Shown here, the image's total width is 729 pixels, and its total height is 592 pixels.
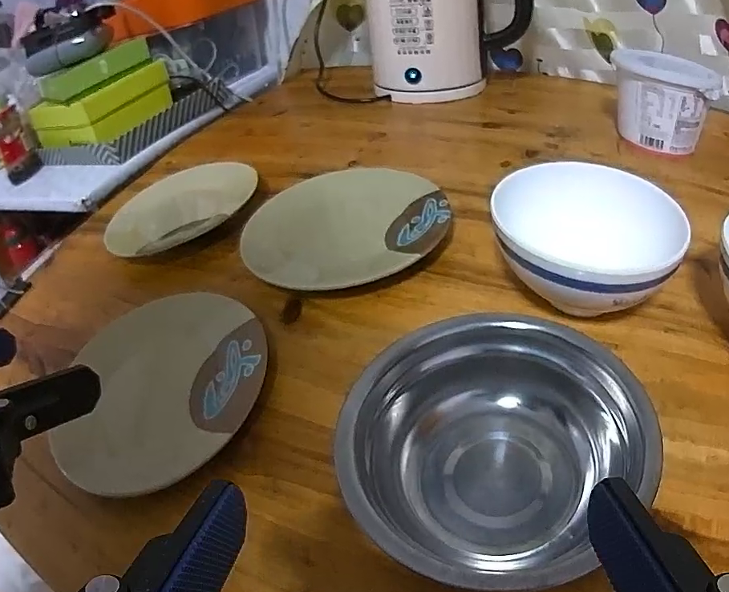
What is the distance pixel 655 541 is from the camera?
0.243ft

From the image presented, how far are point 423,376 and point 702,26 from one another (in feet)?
2.205

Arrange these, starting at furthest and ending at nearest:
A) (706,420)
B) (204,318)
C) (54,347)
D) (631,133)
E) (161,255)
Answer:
(631,133) → (161,255) → (54,347) → (204,318) → (706,420)

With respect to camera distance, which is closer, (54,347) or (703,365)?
(703,365)

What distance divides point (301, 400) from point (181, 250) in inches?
8.01

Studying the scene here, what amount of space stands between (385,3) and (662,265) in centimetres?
45.9

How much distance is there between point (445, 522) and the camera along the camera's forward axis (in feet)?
0.612

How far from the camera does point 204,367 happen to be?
0.917 ft

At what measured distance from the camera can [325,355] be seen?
27.7 centimetres

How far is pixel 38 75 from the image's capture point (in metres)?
0.584

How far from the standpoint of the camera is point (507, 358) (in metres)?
0.220

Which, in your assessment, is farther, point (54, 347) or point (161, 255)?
point (161, 255)

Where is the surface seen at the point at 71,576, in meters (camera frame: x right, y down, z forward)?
(-0.156, 0.136, 0.190)

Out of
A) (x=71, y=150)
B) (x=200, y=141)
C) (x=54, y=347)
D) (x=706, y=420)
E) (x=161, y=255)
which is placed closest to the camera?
(x=706, y=420)

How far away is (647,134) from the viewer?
409mm

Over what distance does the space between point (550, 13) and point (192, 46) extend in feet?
1.839

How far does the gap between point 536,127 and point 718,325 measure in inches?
12.07

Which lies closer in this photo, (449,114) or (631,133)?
(631,133)

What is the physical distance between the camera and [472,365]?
0.224 meters

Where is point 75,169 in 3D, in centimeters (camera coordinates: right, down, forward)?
(-44.6, -20.4, 65.0)

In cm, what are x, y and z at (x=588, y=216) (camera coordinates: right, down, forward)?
(13.3, -5.0, 27.3)

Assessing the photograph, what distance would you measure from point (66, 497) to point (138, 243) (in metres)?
0.232

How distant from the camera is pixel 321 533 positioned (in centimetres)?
19.6
